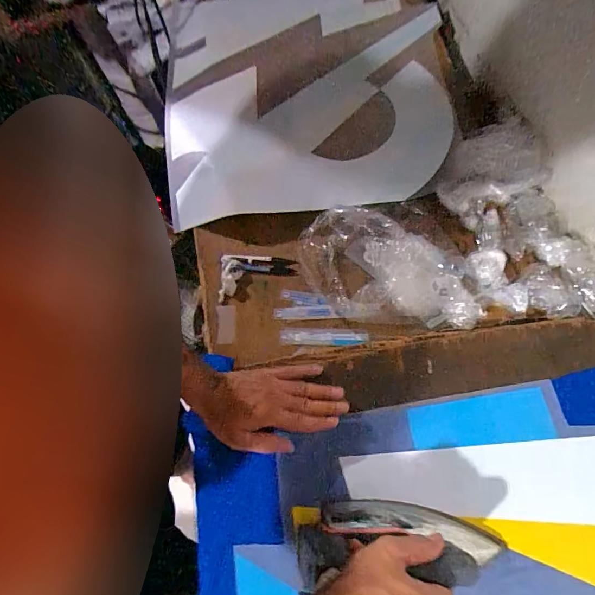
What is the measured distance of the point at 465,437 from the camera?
475 mm

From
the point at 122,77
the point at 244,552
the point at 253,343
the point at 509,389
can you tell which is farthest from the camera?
the point at 122,77

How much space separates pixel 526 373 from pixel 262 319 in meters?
0.384

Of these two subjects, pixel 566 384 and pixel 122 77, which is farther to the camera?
pixel 122 77

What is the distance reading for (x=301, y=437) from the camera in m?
0.464

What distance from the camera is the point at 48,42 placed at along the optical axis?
4.037ft

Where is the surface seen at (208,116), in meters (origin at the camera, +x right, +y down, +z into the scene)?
(-0.161, -0.331, 0.716)

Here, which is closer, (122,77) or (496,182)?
(496,182)

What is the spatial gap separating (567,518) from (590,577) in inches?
2.31

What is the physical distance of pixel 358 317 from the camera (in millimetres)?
586

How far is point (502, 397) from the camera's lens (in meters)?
0.488

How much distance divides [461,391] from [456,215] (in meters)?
0.288

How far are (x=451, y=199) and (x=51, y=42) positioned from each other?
4.374ft

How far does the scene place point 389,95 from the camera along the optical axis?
68.2 centimetres

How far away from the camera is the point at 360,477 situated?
466 millimetres

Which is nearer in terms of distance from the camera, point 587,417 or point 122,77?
point 587,417

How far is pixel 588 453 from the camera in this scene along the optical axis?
45.6cm

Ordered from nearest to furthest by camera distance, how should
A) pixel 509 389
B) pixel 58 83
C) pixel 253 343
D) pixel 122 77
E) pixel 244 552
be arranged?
1. pixel 244 552
2. pixel 509 389
3. pixel 253 343
4. pixel 58 83
5. pixel 122 77

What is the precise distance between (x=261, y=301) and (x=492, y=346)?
1.135 ft

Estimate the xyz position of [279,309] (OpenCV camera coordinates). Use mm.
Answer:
(-26, 20, 602)

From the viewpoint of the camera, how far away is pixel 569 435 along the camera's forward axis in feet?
1.549

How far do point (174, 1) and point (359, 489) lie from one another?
1008 mm

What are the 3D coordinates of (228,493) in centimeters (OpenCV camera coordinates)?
(-8.2, 23.7, 46.3)
